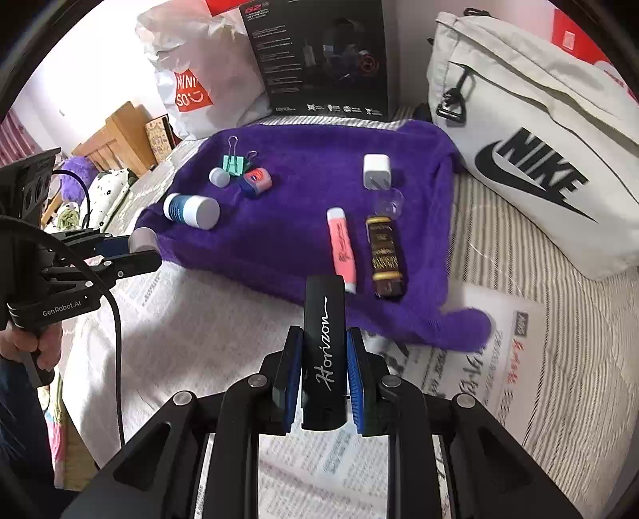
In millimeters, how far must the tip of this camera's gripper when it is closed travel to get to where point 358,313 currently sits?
35

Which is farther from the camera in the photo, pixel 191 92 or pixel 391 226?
pixel 191 92

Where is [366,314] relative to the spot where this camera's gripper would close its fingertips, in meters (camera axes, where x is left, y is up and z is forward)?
(-0.025, 0.009, 0.024)

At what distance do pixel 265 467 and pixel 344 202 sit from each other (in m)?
0.247

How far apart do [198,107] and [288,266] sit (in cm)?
34.2

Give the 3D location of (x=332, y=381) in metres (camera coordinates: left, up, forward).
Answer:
(-0.004, -0.051, 0.106)

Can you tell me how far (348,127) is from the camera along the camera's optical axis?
0.843 feet

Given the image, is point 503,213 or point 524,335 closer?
point 524,335

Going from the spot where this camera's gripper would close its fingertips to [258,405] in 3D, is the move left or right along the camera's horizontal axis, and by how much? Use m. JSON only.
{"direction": "left", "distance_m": 0.023}

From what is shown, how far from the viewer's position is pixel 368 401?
0.233 ft

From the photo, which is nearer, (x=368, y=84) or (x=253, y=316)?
(x=253, y=316)

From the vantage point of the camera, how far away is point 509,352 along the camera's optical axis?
5.63 inches

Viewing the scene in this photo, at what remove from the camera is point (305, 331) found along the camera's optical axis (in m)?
0.117

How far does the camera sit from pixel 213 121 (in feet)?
1.145

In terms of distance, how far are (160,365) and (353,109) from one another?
421 millimetres

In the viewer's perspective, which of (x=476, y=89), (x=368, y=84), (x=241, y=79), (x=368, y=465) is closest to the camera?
(x=368, y=465)

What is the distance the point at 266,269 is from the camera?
17.7 cm

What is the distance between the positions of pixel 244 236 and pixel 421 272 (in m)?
0.172

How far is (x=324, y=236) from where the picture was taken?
0.224 metres

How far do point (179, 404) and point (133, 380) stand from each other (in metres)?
0.205

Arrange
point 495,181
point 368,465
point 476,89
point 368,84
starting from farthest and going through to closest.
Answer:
point 368,84
point 495,181
point 476,89
point 368,465

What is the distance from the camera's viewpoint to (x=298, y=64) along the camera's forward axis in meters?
0.271

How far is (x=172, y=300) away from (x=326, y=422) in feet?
0.686

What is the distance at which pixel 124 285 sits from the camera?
248 millimetres

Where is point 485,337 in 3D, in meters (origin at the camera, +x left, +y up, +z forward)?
(-0.113, -0.046, 0.143)

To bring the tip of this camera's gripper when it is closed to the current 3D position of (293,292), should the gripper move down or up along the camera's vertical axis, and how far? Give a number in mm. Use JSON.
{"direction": "up", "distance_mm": 22}

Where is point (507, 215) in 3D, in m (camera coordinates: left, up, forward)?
(-0.199, 0.061, 0.208)
